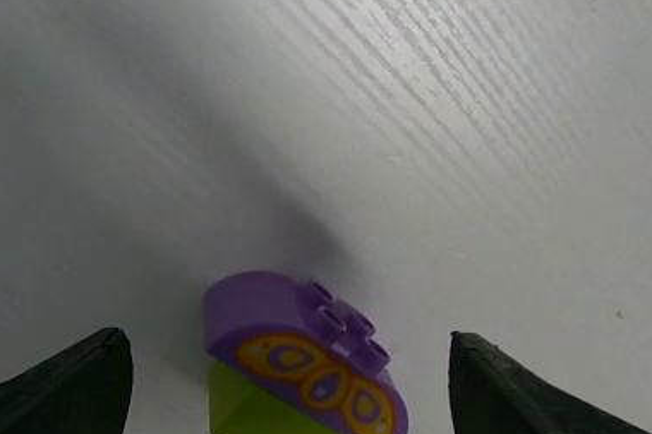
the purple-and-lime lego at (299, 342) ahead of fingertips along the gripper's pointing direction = 1.0 cm.
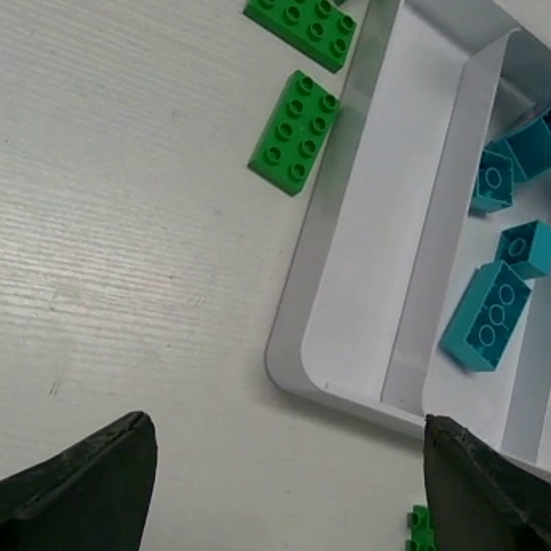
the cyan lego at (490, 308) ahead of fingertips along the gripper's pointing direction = 18.8 cm.
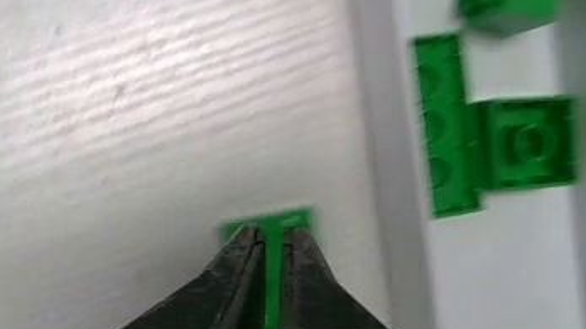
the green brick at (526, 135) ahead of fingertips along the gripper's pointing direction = 7.5 cm.
